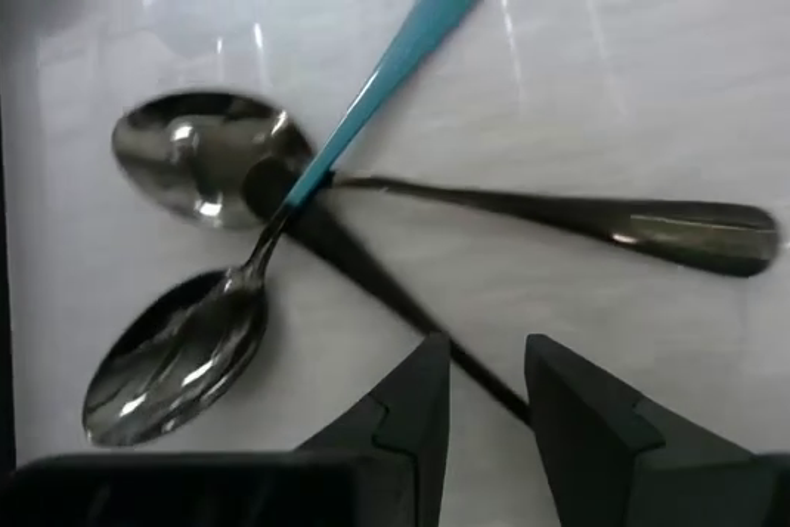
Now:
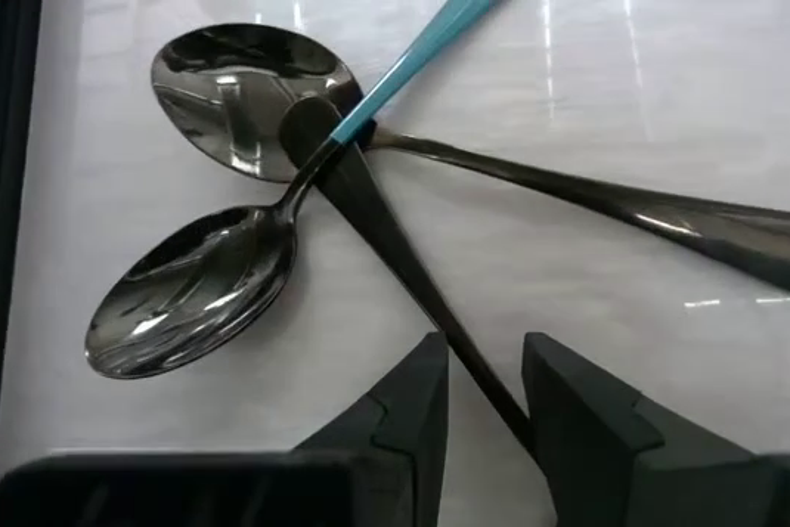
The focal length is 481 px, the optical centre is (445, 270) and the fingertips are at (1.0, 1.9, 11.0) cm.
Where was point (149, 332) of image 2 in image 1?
[134, 412]
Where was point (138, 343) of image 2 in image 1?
[124, 424]
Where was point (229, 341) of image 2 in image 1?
[214, 402]
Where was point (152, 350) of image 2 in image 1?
[141, 426]
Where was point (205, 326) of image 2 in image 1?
[185, 399]
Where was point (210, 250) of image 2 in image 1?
[185, 323]
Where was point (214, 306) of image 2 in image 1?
[193, 378]
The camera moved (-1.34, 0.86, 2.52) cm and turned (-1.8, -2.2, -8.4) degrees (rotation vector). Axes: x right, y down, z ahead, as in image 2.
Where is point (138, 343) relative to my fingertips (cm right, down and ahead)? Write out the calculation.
Match in image 1: (124, 424)
Lens distortion: small, but the point shifts too little to triangulate reliably
Depth by eye ~ 10.6 cm
Right of the camera = (x - centre x) * depth / focal length = (138 - 445) * 10.6 / 481 = -6.8 cm
Down from the camera = (y - centre y) * depth / focal length = (343 - 270) * 10.6 / 481 = 1.6 cm
Offset = (right, down, depth) - fingertips = (-6.8, 1.6, 10.6) - (1.0, 1.9, 11.0) = (-7.8, -0.3, -0.4) cm
Between the fingers? no
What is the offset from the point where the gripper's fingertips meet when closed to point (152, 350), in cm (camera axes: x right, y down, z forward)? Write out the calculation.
Match in image 1: (141, 426)
Lens distortion: small, but the point shifts too little to triangulate reliably
Depth by eye ~ 10.5 cm
Right of the camera = (x - centre x) * depth / focal length = (152 - 445) * 10.5 / 481 = -6.4 cm
Down from the camera = (y - centre y) * depth / focal length = (350 - 270) * 10.5 / 481 = 1.7 cm
Offset = (right, down, depth) - fingertips = (-6.4, 1.7, 10.5) - (1.0, 1.9, 11.0) = (-7.4, -0.2, -0.5) cm
Between the fingers? no
